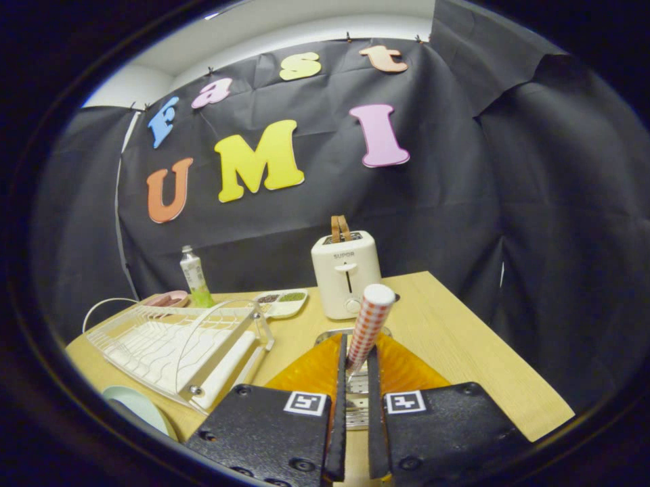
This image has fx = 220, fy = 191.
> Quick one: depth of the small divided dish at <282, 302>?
approx. 52.6 centimetres
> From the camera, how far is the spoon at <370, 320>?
approx. 8.6 centimetres
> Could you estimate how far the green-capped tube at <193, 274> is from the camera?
approx. 52.6 centimetres
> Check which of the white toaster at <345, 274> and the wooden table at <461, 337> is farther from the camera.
the white toaster
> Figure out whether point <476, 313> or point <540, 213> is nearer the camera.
point <540, 213>
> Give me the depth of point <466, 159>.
approx. 62.8 centimetres
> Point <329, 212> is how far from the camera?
approx. 71.7 centimetres
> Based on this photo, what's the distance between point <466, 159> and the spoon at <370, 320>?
approx. 83.7 centimetres
